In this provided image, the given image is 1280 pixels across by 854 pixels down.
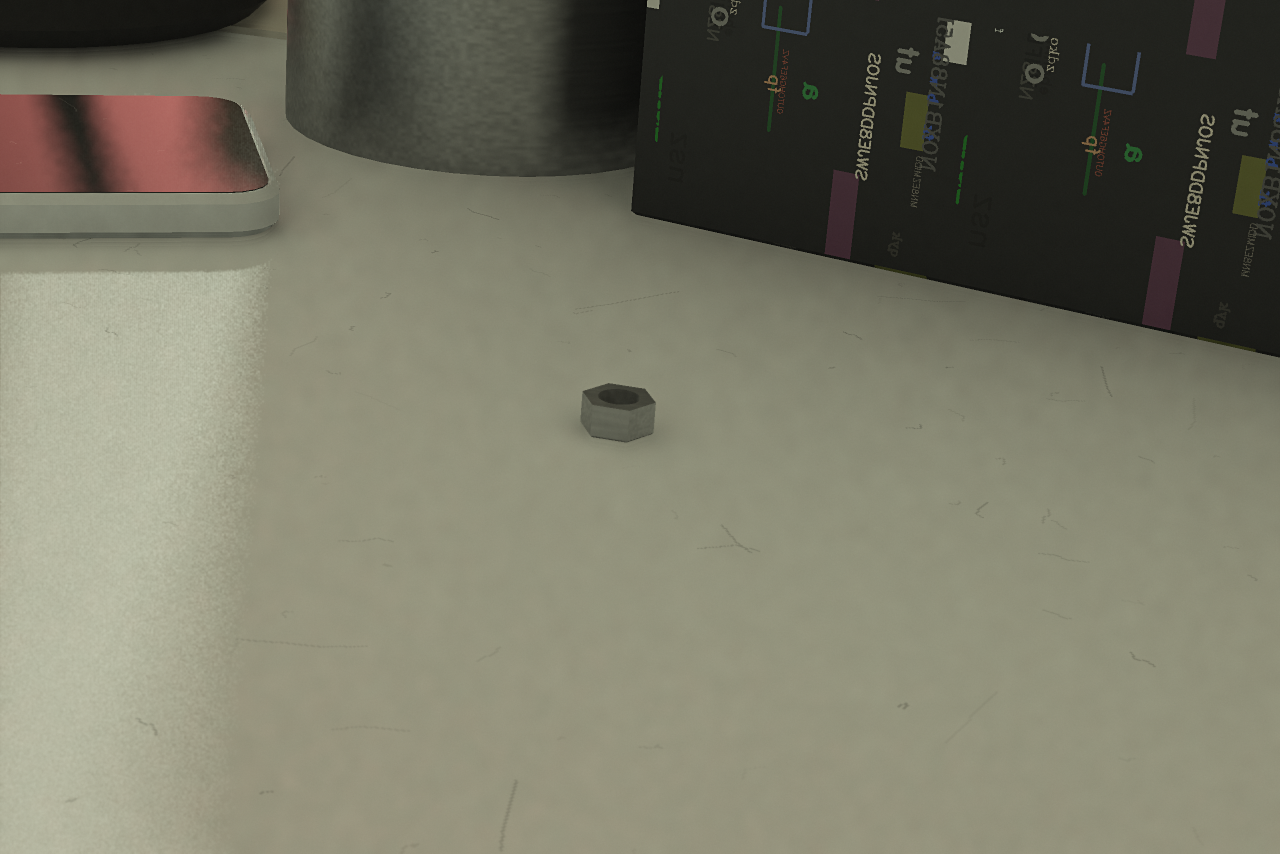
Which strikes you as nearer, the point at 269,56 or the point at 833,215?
the point at 833,215

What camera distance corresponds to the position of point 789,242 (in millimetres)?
437

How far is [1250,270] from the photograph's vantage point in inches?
15.70

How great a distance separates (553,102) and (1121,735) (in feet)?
0.745

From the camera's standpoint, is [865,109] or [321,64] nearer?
[865,109]

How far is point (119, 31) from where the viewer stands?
0.531 meters

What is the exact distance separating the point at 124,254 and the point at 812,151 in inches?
4.85

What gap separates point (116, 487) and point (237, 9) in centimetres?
26.1

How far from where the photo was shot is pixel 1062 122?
1.332 ft

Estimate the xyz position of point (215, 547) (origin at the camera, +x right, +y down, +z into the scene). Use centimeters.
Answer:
(-5.4, 1.5, 30.2)

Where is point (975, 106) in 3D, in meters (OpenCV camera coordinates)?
(0.058, -0.056, 0.412)

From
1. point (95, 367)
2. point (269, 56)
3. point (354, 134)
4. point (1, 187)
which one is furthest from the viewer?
point (269, 56)

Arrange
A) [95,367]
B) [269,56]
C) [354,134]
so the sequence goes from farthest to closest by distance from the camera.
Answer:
1. [269,56]
2. [354,134]
3. [95,367]

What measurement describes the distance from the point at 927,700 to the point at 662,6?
0.192 m

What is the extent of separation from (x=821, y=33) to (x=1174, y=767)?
0.190 meters

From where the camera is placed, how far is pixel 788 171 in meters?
0.433

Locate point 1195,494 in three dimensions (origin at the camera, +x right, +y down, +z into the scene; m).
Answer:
(0.080, 0.010, 0.343)

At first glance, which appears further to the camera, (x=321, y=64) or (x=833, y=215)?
(x=321, y=64)

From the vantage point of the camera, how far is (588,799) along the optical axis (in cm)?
25.2

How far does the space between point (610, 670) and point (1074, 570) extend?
7.2 centimetres

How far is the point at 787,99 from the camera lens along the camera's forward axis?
42.8 cm

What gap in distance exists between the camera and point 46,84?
50.7cm

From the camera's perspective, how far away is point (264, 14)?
1.893 ft
